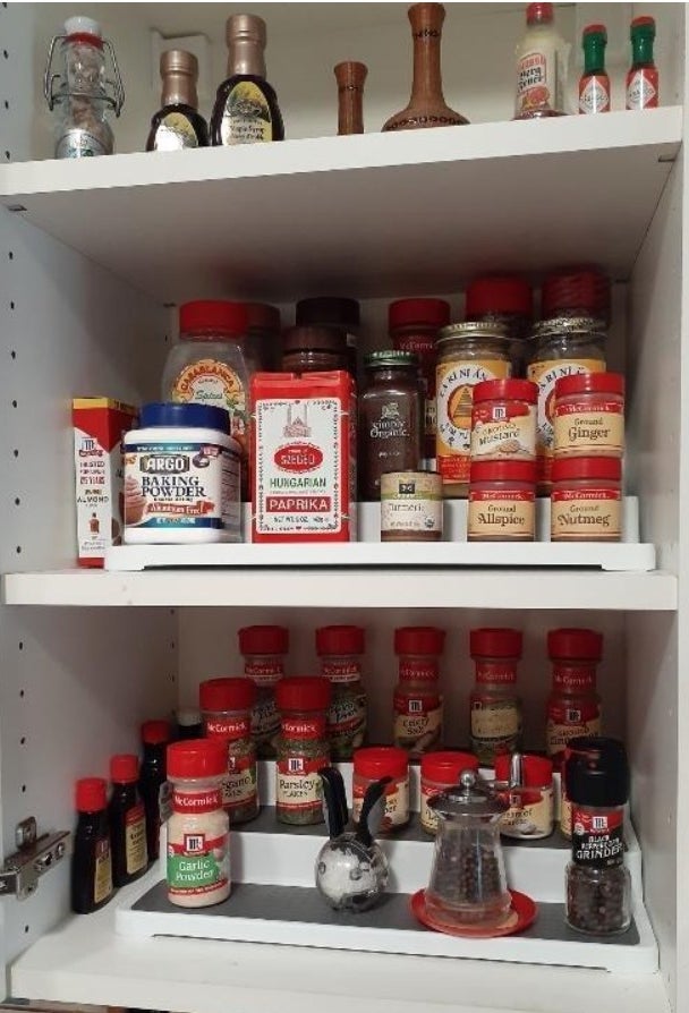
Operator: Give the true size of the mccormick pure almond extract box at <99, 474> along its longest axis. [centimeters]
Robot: 11.9 cm.
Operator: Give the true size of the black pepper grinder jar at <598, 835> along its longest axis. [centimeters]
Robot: 13.0 cm.
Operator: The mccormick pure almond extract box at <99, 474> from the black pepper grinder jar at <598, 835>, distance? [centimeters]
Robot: 42.2 cm.
